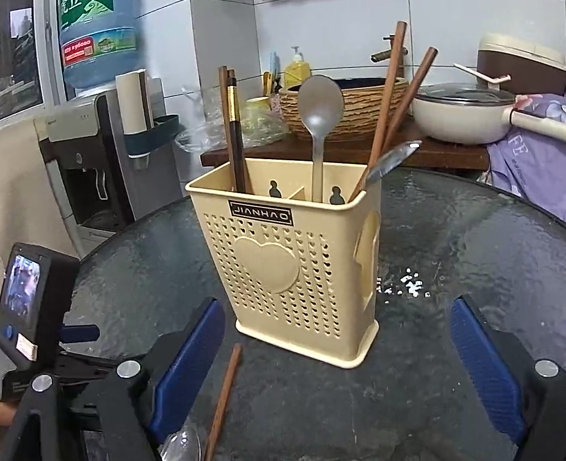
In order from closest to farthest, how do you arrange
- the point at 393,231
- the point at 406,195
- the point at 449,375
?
1. the point at 449,375
2. the point at 393,231
3. the point at 406,195

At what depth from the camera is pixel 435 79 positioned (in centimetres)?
101.8

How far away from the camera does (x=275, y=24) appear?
1.138 metres

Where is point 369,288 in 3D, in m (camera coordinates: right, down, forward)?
(0.068, 0.047, 0.262)

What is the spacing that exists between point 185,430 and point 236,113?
276mm

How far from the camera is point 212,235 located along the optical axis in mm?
270

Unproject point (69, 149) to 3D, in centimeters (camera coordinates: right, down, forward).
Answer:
(-69.0, -23.6, 89.5)

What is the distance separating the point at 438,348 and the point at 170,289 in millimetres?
319

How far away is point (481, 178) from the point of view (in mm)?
700

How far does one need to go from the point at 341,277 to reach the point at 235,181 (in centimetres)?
13.6

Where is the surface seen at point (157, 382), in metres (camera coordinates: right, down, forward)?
(-0.034, 0.039, 0.077)

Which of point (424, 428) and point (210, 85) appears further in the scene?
point (210, 85)

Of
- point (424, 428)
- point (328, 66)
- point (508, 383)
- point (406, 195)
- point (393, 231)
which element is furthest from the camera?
point (328, 66)

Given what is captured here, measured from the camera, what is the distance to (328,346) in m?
0.270

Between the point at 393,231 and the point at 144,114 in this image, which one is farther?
the point at 144,114

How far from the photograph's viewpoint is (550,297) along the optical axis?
0.897 ft

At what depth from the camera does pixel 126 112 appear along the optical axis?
816 mm

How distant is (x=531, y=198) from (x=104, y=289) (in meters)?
0.819

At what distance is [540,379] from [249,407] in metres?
0.239

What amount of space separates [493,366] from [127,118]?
96.0cm

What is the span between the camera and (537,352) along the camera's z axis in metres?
0.225

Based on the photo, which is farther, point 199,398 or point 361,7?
point 361,7

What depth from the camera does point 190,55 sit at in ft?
2.961
